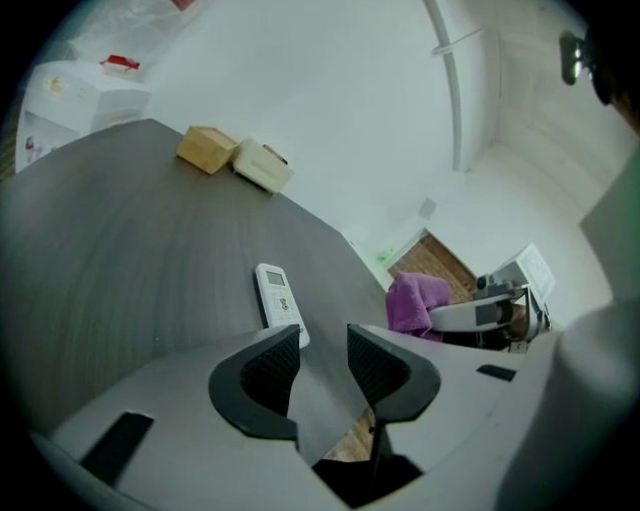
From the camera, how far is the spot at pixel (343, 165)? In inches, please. 29.5
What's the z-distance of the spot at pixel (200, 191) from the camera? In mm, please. 255
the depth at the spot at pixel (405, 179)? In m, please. 1.042
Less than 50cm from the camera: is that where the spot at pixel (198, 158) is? yes
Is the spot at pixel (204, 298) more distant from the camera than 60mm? yes
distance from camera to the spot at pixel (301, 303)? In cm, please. 25.7
